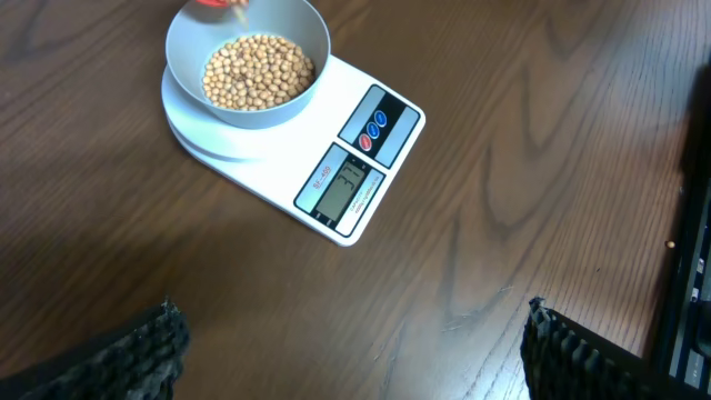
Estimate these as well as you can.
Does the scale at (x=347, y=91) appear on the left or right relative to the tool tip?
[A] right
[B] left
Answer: [B]
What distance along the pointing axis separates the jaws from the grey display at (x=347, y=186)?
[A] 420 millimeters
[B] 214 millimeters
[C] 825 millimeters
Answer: [B]
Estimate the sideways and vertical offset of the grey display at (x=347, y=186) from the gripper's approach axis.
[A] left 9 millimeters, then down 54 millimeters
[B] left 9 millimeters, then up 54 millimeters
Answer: [A]
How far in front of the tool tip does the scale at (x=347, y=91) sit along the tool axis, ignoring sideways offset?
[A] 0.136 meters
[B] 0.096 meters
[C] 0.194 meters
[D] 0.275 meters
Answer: [D]
